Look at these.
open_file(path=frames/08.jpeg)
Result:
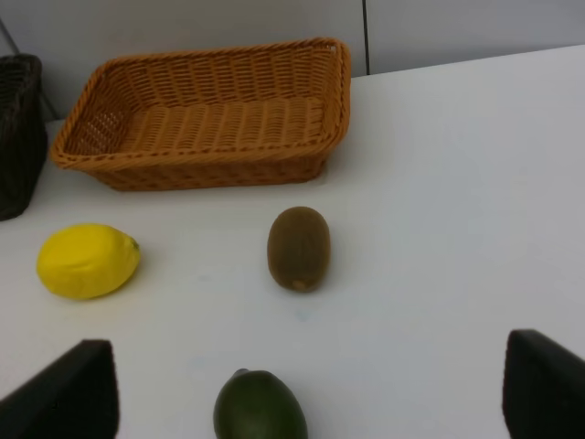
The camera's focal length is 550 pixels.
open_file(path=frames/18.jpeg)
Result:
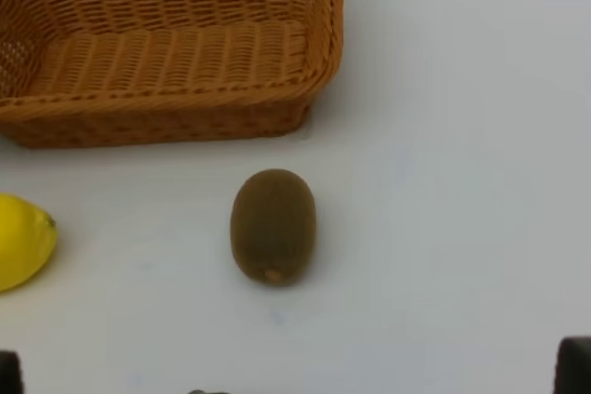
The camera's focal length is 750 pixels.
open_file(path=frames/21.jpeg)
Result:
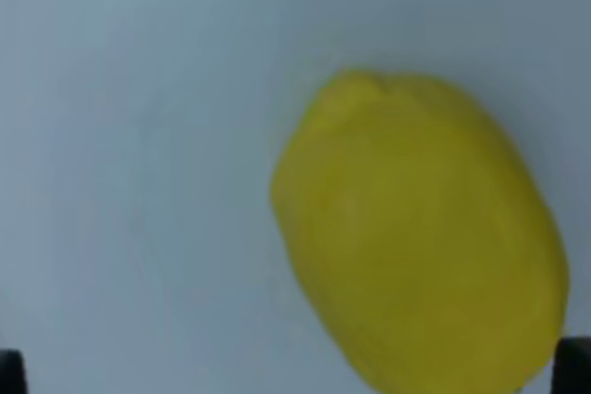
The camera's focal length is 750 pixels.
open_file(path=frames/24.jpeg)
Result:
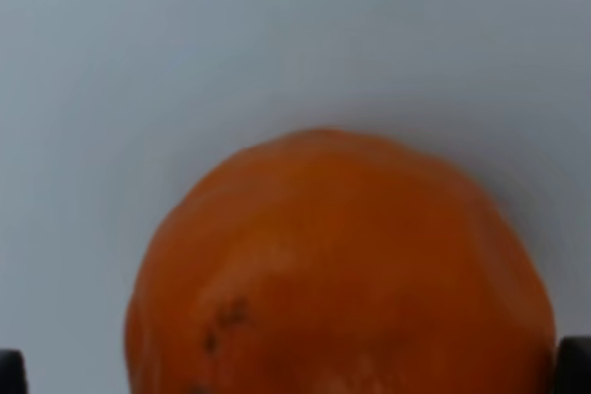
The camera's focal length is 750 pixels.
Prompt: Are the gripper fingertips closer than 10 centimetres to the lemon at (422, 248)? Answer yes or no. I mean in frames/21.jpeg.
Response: Yes

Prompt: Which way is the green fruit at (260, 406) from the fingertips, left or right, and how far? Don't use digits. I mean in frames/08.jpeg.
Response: Two centimetres to the left

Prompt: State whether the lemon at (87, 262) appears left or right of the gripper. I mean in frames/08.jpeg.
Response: Left

